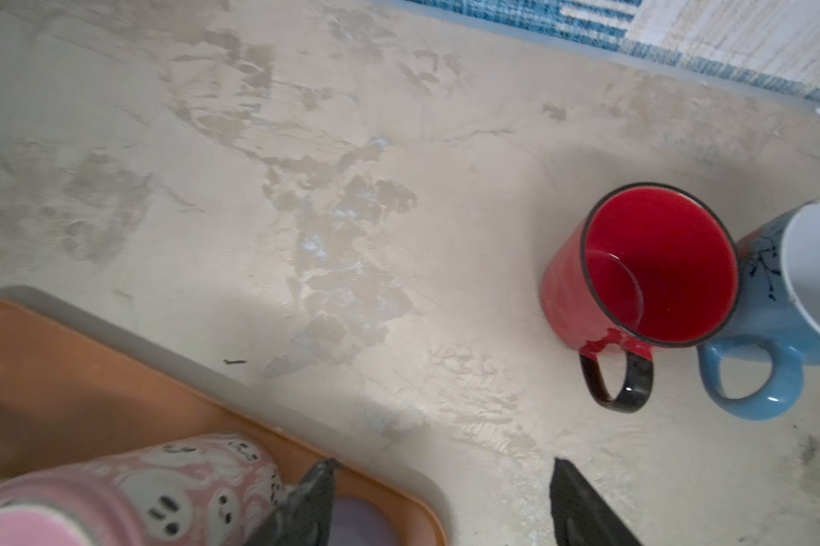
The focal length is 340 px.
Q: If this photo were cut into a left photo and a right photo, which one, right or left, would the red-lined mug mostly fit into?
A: right
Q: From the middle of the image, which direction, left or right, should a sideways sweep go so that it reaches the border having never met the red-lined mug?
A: left
